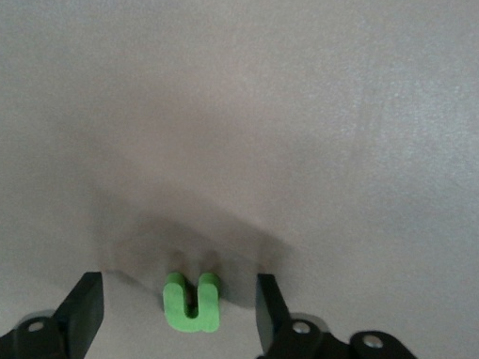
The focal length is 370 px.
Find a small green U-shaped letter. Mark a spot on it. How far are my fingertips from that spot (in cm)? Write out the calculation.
Where the fingertips would meet: pixel (178, 302), depth: about 16.4 cm
Small green U-shaped letter: pixel (184, 318), depth: about 15.3 cm
Forward = object depth - fingertip depth = 15.3 - 16.4 = -1.1 cm
Right of the fingertips: about 0.3 cm
Down from the fingertips: about 0.2 cm
Total distance = sqrt(forward^2 + right^2 + down^2) = sqrt((-1.1)^2 + 0.3^2 + 0.2^2) = 1.2 cm
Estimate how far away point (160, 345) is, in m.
0.17
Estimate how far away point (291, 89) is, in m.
0.13
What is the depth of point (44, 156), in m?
0.15
